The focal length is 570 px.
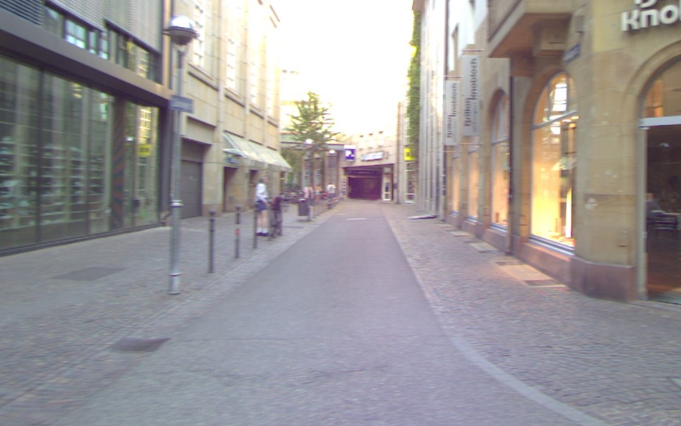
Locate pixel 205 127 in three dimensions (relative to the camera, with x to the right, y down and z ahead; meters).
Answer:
(-5.82, -3.58, 24.99)

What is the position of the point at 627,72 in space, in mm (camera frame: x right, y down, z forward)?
(3665, -1720, 7060)

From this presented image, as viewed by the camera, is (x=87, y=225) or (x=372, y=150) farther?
(x=372, y=150)

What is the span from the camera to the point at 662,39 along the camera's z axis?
671 cm

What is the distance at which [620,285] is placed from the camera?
7198 millimetres

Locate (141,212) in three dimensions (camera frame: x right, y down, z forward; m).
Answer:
(-6.38, -0.04, 18.88)

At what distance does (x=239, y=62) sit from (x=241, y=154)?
4.73 metres

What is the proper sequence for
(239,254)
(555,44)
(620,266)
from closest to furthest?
(620,266), (555,44), (239,254)

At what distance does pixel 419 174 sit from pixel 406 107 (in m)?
4.70

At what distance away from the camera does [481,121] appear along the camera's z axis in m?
15.1

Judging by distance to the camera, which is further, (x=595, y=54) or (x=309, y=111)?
(x=309, y=111)

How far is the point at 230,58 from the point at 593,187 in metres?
24.6

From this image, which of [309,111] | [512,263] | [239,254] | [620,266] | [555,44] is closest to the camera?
[620,266]

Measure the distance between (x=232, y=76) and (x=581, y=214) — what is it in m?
24.3

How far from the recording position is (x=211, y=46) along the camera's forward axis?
25.2 metres

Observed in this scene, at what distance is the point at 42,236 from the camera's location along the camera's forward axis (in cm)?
1264

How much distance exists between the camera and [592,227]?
24.5 ft

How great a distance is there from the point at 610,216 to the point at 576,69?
2088mm

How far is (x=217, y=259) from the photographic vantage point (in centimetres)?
1134

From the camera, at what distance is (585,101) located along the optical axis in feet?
24.9

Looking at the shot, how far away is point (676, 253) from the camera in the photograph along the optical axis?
11.4 meters

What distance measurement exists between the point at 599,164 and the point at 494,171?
7824 millimetres

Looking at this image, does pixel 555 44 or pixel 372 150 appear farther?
pixel 372 150
